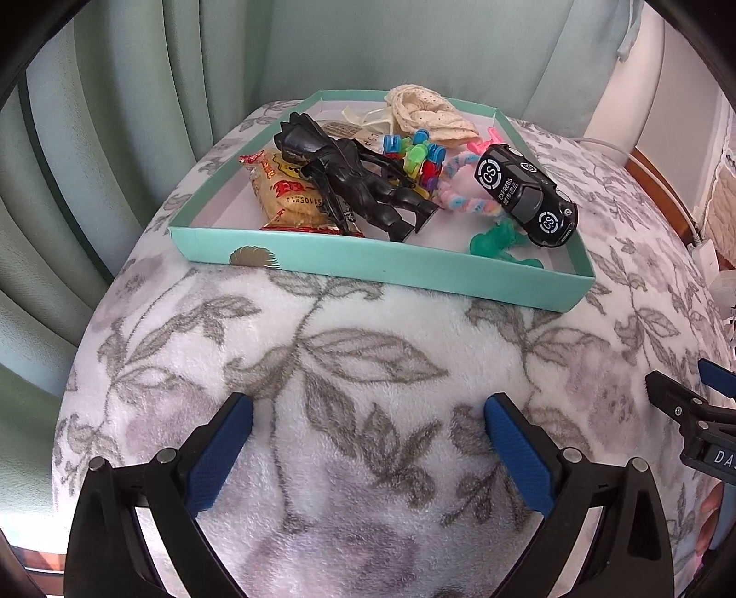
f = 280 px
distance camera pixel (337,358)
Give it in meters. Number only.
0.118

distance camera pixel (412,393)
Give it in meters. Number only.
0.110

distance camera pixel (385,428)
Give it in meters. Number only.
0.102

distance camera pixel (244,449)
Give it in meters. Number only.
0.096

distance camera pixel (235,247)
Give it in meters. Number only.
0.129

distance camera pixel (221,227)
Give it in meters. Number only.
0.166

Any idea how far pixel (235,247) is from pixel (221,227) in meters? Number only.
0.055

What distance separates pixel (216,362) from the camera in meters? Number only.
0.116

